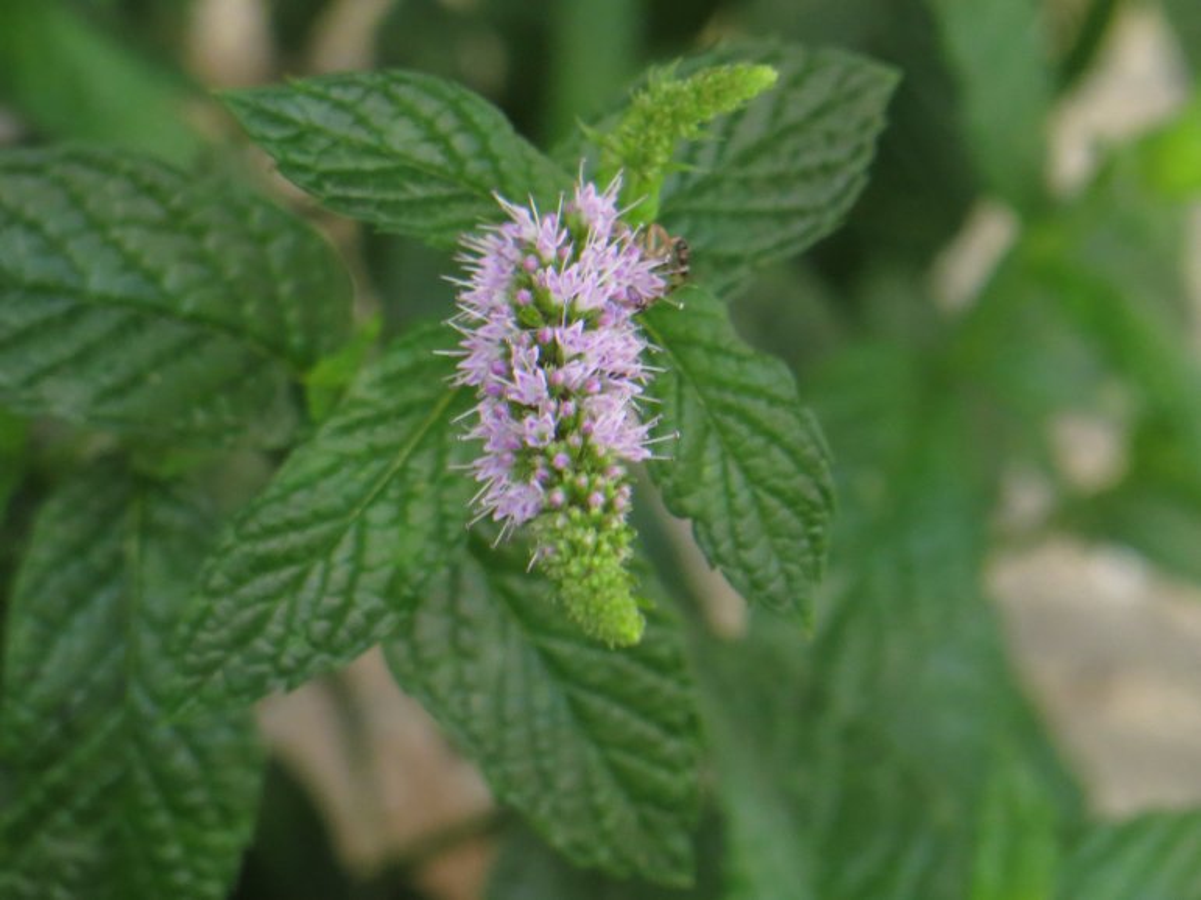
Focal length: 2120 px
What is the depth value of the background leaf seen at (337, 536)?
Approximately 22.8 centimeters.
